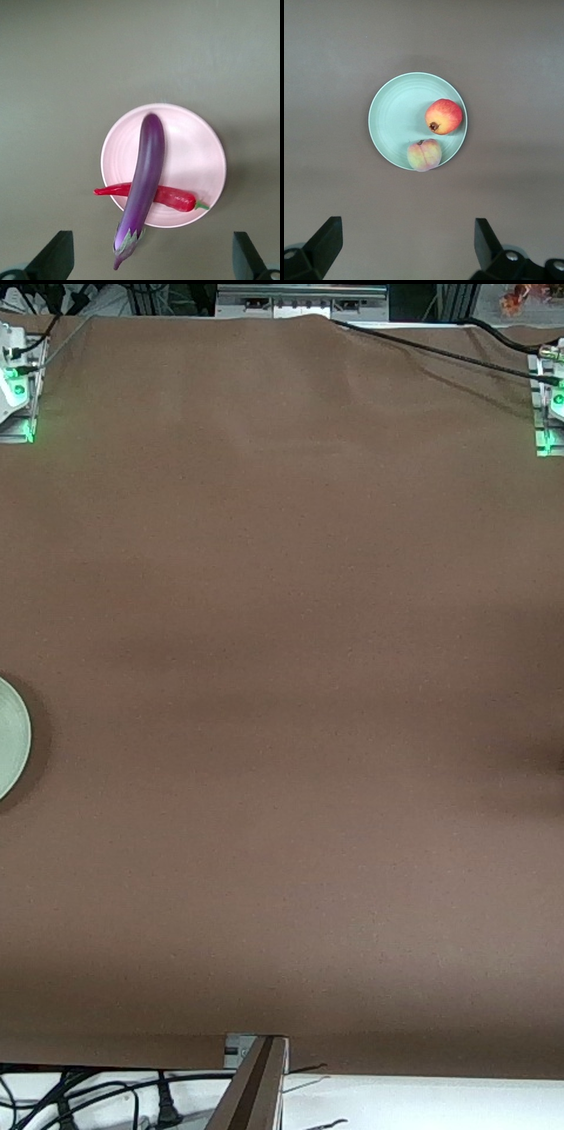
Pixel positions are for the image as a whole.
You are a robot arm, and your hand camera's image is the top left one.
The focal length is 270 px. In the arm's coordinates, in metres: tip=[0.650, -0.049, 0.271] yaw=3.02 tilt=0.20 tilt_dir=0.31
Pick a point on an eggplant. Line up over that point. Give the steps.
Eggplant: pixel (144, 175)
Spot straight below the gripper: (195, 145)
Error right in the image ~ -0.080 m
Error up in the image ~ -0.046 m
Image right, in the arm's axes = (cos(yaw), sin(yaw)) = (cos(3.02), sin(3.02)) = (-0.993, 0.121)
Image up, in the arm's axes = (-sin(yaw), cos(yaw)) = (-0.121, -0.993)
Move = error right * image right + error up * image up = -0.080 * (-0.993, 0.121) + (-0.046) * (-0.121, -0.993) = (0.085, 0.036) m
Goal = tip + move = (0.650, -0.049) + (0.085, 0.036) = (0.735, -0.013) m
Distance to move = sqrt(0.085**2 + 0.036**2) = 0.092 m
Lined up before the move (within 0.02 m)? 0.092 >= 0.02, so no
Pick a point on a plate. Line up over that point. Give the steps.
Plate: pixel (189, 154)
Spot straight below the gripper: (195, 145)
Error right in the image ~ -0.009 m
Error up in the image ~ -0.015 m
Image right, in the arm's axes = (cos(yaw), sin(yaw)) = (cos(3.02), sin(3.02)) = (-0.993, 0.121)
Image up, in the arm's axes = (-sin(yaw), cos(yaw)) = (-0.121, -0.993)
Move = error right * image right + error up * image up = -0.009 * (-0.993, 0.121) + (-0.015) * (-0.121, -0.993) = (0.011, 0.014) m
Goal = tip + move = (0.650, -0.049) + (0.011, 0.014) = (0.661, -0.035) m
Distance to move = sqrt(0.011**2 + 0.014**2) = 0.018 m
Lined up before the move (within 0.02 m)? 0.018 < 0.02, so yes
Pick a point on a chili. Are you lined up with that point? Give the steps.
Chili: pixel (176, 197)
Spot straight below the gripper: (195, 145)
Error right in the image ~ -0.031 m
Error up in the image ~ -0.085 m
Image right, in the arm's axes = (cos(yaw), sin(yaw)) = (cos(3.02), sin(3.02)) = (-0.993, 0.121)
Image up, in the arm's axes = (-sin(yaw), cos(yaw)) = (-0.121, -0.993)
Move = error right * image right + error up * image up = -0.031 * (-0.993, 0.121) + (-0.085) * (-0.121, -0.993) = (0.041, 0.081) m
Goal = tip + move = (0.650, -0.049) + (0.041, 0.081) = (0.691, 0.032) m
Distance to move = sqrt(0.041**2 + 0.081**2) = 0.091 m
Lined up (within 0.02 m)? 0.091 >= 0.02, so no
